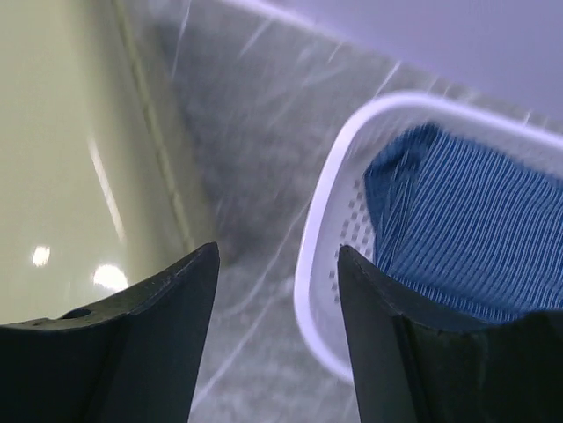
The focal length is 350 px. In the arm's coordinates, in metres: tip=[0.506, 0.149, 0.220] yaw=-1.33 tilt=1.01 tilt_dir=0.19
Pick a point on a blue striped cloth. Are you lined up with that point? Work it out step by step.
Blue striped cloth: pixel (466, 221)
Going straight down, the gripper lands at: (269, 254)
Error right in the picture ≈ 0.176 m
Error up in the picture ≈ 0.028 m
Picture right, in the arm's axes = (cos(yaw), sin(yaw)) = (cos(-1.33), sin(-1.33)) = (0.238, -0.971)
Picture up, in the arm's axes = (-sin(yaw), cos(yaw)) = (0.971, 0.238)
Move = error right × picture right + error up × picture up = 0.176 × (0.238, -0.971) + 0.028 × (0.971, 0.238) = (0.069, -0.164) m
New position = tip + move = (0.506, 0.149) + (0.069, -0.164) = (0.575, -0.015) m
Length of the move = √(0.069² + (-0.164)²) = 0.178 m
Lined up (within 0.02 m)? 0.178 ≥ 0.02, so no
